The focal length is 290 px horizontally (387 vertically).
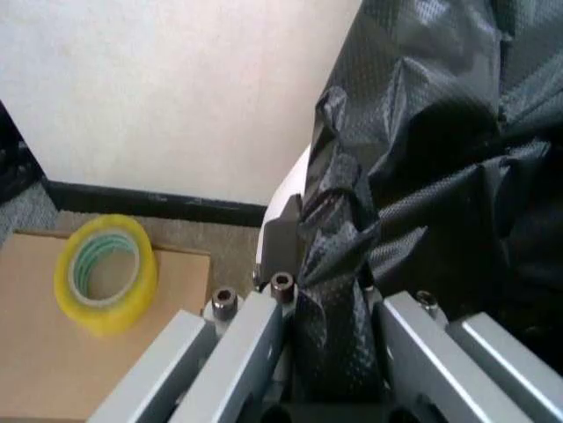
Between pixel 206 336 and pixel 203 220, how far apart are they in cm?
47.4

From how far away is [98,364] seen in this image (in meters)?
0.369

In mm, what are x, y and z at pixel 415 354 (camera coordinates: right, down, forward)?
(34, 27, 72)

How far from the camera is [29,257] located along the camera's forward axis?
403mm

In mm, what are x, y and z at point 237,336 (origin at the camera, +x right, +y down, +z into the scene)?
(-11, 24, 74)

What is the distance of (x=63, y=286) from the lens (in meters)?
0.358

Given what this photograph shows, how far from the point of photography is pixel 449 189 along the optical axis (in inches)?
4.76

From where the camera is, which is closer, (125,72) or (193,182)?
(125,72)

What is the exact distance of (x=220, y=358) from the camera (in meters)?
0.068

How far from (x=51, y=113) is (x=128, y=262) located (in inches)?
7.15

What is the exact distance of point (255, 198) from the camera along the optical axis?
0.504m

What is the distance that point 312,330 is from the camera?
0.275 feet

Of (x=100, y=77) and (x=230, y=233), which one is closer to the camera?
(x=100, y=77)

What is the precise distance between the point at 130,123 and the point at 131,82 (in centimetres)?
5.7

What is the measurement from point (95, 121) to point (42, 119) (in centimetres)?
7.2

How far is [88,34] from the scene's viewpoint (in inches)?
12.19
